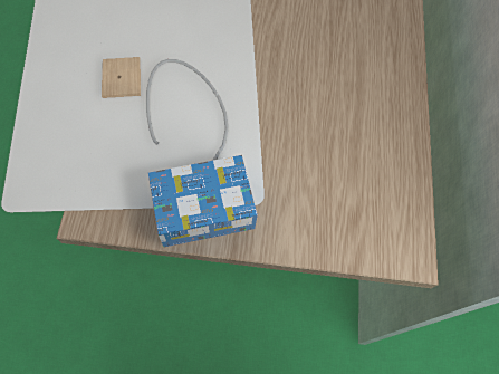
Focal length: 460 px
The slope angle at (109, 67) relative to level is 0 deg.
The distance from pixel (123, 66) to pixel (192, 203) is 329mm.
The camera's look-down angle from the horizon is 66 deg.
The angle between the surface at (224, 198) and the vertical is 90 deg.
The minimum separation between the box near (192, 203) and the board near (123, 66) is 187mm.
